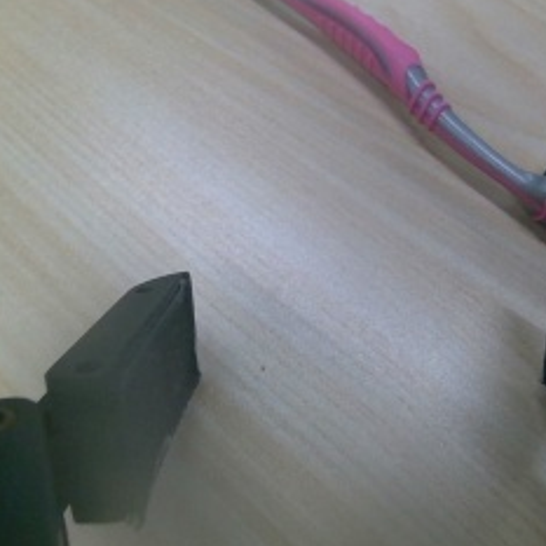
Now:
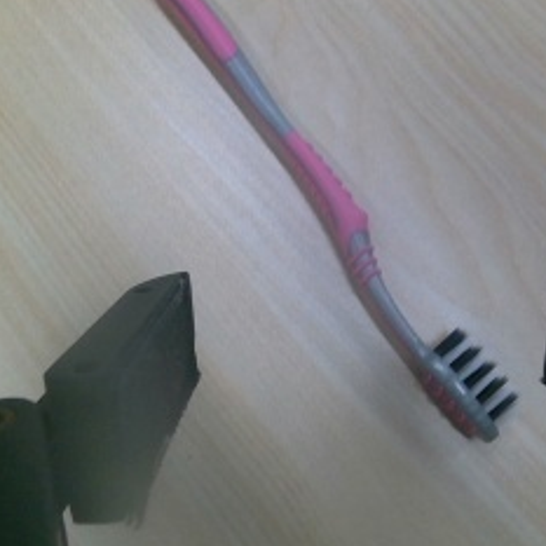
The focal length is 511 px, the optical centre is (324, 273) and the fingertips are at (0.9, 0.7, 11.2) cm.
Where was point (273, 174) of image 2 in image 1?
[297, 47]
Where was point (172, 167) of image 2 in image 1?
[181, 59]
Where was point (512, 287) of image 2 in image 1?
out of view
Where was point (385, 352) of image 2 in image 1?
[477, 201]
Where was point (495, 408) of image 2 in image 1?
out of view
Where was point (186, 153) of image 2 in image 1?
[193, 43]
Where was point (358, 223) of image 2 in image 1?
[409, 58]
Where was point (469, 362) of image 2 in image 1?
out of view
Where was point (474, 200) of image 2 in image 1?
[531, 34]
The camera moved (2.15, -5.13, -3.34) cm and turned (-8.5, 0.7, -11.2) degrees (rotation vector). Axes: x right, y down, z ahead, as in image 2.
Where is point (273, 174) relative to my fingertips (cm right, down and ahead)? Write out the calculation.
In image 1: (297, 47)
Lens distortion: small
With the camera's turn undone = (297, 47) rotated by (8.5, -0.7, 11.2) degrees = (344, -52)
Disparity in y = -52 - 174 = -226 px
Pixels from centre = -52 - 273 = -325 px
Depth = (focal length * move down - pixels from centre * move ahead) / disparity = (511 * (-5.13) - (-325) * (-3.34)) / (-226) = (-2621.43 - 1085.5) / (-226) = -3706.93 / (-226) = 16.4 cm
Right of the camera = (x - centre x) * depth / focal length = (273 - 324) * 16.4 / 511 = -1.6 cm
Down from the camera = (y - centre y) * depth / focal length = (174 - 273) * 16.4 / 511 = -3.2 cm
Offset = (right, down, depth) - fingertips = (-1.6, -3.2, 16.4) - (0.9, 0.7, 11.2) = (-2.5, -3.9, 5.2) cm
Would the fingertips close on that exact spot? no
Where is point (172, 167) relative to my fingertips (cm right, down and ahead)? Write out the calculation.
In image 1: (181, 59)
Lens distortion: small
With the camera's turn undone = (181, 59) rotated by (8.5, -0.7, 11.2) degrees = (218, -65)
Disparity in y = -65 - 167 = -232 px
Pixels from centre = -65 - 273 = -338 px
Depth = (focal length * move down - pixels from centre * move ahead) / disparity = (511 * (-5.13) - (-338) * (-3.34)) / (-232) = (-2621.43 - 1128.92) / (-232) = -3750.35 / (-232) = 16.2 cm
Right of the camera = (x - centre x) * depth / focal length = (172 - 324) * 16.2 / 511 = -4.8 cm
Down from the camera = (y - centre y) * depth / focal length = (167 - 273) * 16.2 / 511 = -3.4 cm
Offset = (right, down, depth) - fingertips = (-4.8, -3.4, 16.2) - (0.9, 0.7, 11.2) = (-5.7, -4.1, 5.0) cm
Would the fingertips close on that exact spot? no
